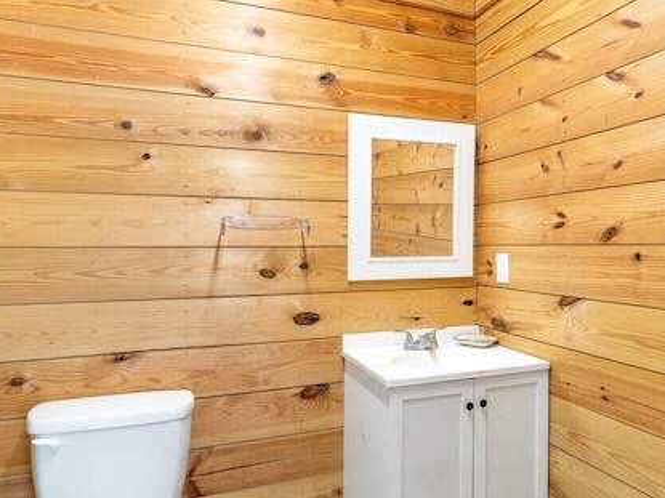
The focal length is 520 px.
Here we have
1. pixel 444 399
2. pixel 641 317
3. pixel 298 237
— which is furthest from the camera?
pixel 298 237

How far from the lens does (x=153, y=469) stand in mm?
1608

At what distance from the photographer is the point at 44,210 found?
1749 millimetres

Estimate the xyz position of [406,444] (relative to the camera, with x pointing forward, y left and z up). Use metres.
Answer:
(1.57, -0.23, -0.60)

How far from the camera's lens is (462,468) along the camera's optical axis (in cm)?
161

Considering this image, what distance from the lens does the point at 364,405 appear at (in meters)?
1.77

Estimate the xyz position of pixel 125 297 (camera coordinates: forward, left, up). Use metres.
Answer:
(1.80, 0.67, -0.16)

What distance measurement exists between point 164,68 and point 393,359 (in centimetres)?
128

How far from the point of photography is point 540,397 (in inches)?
66.8

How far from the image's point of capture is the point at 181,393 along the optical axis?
1753 millimetres

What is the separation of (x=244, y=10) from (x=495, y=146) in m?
1.05

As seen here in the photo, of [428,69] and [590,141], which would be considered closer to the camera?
[590,141]

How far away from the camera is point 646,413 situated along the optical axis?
4.34 feet

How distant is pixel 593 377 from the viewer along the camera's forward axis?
1.51 m

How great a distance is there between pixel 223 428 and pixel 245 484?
0.22 meters

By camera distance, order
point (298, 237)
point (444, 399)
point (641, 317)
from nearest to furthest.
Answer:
1. point (641, 317)
2. point (444, 399)
3. point (298, 237)

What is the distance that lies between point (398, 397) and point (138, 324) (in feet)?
2.94

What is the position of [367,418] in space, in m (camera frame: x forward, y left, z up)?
(1.74, -0.12, -0.57)

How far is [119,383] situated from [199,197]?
664 millimetres

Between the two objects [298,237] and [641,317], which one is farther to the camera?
[298,237]

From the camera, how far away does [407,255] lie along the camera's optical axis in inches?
80.2

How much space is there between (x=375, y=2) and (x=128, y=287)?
139 cm

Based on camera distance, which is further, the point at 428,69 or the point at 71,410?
the point at 428,69
